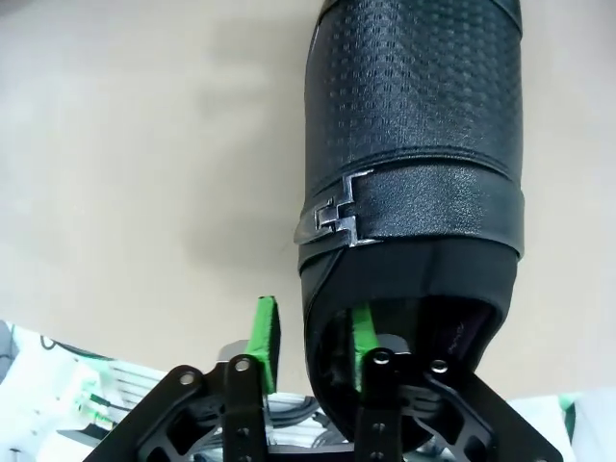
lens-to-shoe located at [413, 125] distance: 101 millimetres
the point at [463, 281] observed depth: 91 millimetres
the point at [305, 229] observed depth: 121 millimetres
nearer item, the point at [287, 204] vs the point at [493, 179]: the point at [493, 179]
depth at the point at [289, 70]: 155 millimetres
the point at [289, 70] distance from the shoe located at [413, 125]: 82 millimetres
